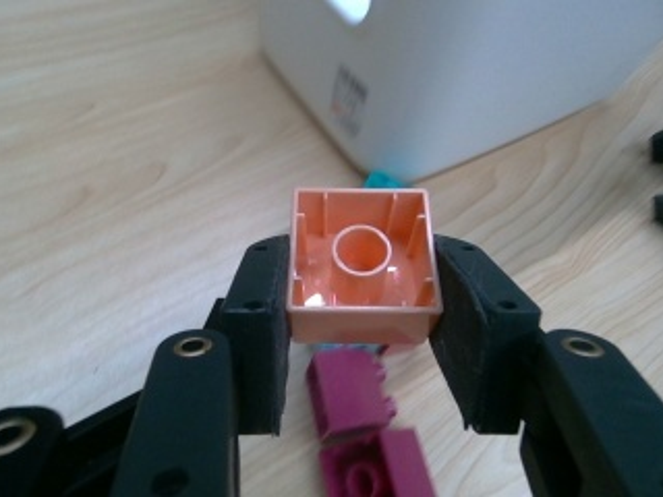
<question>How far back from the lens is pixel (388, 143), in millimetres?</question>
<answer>235 millimetres</answer>
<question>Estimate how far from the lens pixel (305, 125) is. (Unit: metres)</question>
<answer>0.290 metres</answer>
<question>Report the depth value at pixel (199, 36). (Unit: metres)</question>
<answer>0.318 metres</answer>
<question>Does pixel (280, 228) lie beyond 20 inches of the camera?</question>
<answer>No</answer>
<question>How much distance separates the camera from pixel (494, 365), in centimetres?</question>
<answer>7.4 centimetres</answer>
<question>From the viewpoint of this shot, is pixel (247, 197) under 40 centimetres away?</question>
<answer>Yes</answer>
